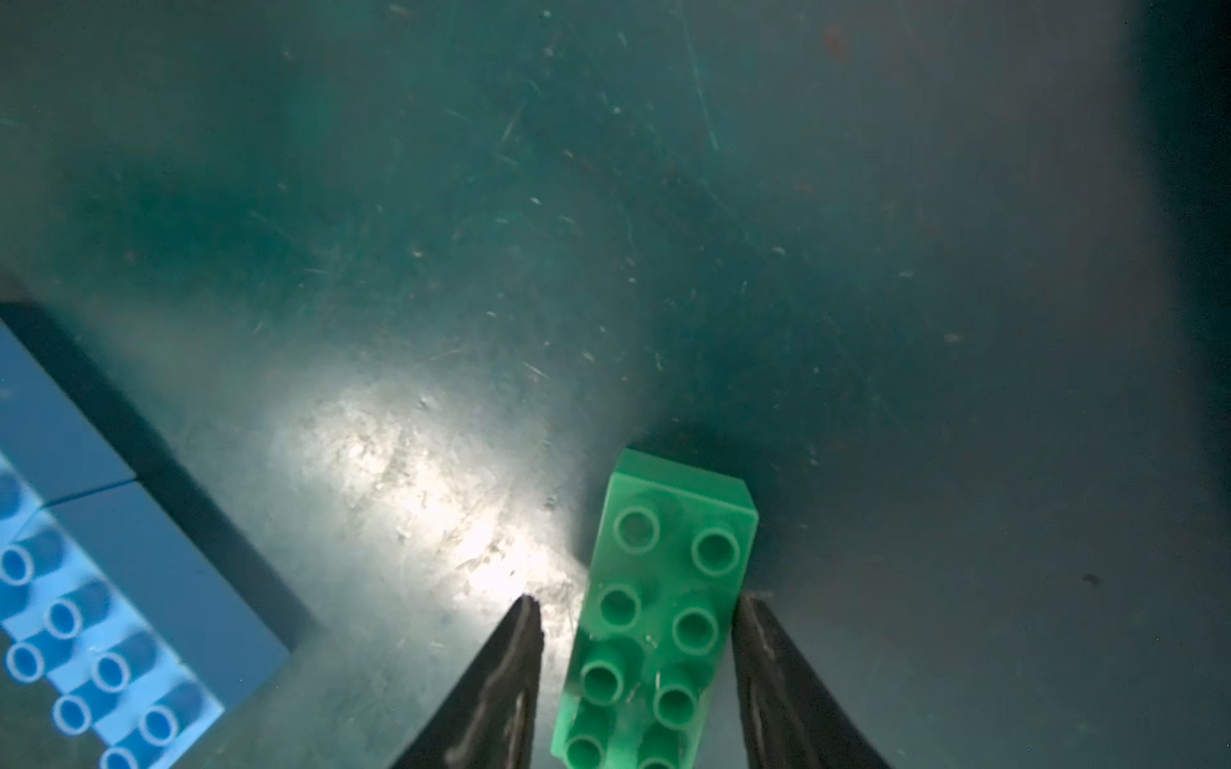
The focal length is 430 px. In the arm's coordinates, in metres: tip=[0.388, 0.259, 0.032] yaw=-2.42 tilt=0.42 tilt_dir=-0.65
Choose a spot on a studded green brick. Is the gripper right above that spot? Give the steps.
Studded green brick: pixel (680, 533)
Where the gripper would land: (622, 625)
Gap right in the image ≈ 0.012 m
Gap up in the image ≈ 0.021 m
Image right, in the arm's axes = (cos(yaw), sin(yaw)) = (cos(-2.42), sin(-2.42)) = (-0.751, -0.661)
Image up, in the arm's axes = (-sin(yaw), cos(yaw)) = (0.661, -0.751)
Move = gap right * image right + gap up * image up = 0.012 * (-0.751, -0.661) + 0.021 * (0.661, -0.751) = (0.005, -0.024) m
New position = tip + move = (0.388, 0.259) + (0.005, -0.024) = (0.393, 0.235) m
Distance to move = sqrt(0.005^2 + (-0.024)^2) = 0.025 m
Lined up (within 0.02 m)? 0.025 >= 0.02, so no
